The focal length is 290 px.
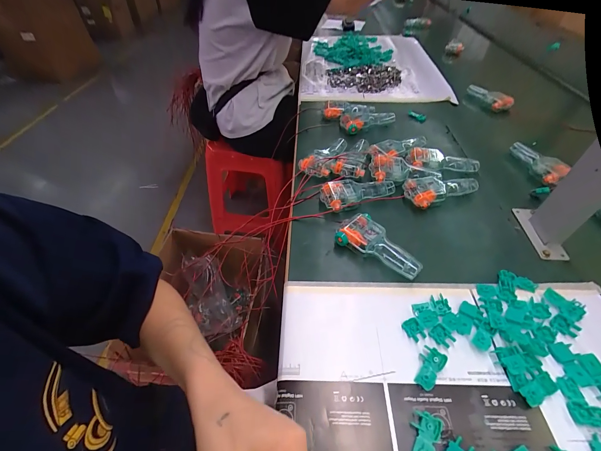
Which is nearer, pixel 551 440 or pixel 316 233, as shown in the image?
pixel 551 440

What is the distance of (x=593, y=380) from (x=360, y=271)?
0.848 ft

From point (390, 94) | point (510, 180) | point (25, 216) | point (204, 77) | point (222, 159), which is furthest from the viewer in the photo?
point (222, 159)

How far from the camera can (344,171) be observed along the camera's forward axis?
51.9cm

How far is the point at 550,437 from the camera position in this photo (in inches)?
10.52

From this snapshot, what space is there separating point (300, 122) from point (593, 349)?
660 mm

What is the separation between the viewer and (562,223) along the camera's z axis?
0.395 meters

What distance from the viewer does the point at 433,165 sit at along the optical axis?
20.86 inches

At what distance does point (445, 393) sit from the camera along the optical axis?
0.964 ft

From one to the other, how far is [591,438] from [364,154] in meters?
0.461

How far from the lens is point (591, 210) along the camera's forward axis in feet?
1.215

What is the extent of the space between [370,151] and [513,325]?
0.362 m

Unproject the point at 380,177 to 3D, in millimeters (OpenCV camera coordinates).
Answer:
(140, -85, 501)

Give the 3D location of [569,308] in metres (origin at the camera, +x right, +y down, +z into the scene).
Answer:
(0.322, 0.099, 0.344)

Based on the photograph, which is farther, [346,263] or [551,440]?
[346,263]

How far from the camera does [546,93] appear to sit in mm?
1106

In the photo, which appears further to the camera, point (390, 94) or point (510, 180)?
point (390, 94)

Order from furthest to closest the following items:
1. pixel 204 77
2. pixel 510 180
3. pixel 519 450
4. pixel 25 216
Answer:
1. pixel 204 77
2. pixel 510 180
3. pixel 519 450
4. pixel 25 216

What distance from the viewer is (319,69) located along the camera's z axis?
35.75 inches

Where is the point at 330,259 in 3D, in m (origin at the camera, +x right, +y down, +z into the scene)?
(0.043, 0.049, 0.414)

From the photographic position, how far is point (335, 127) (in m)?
0.661

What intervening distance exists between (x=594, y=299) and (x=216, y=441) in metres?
0.454

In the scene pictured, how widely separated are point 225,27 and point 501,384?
860 mm
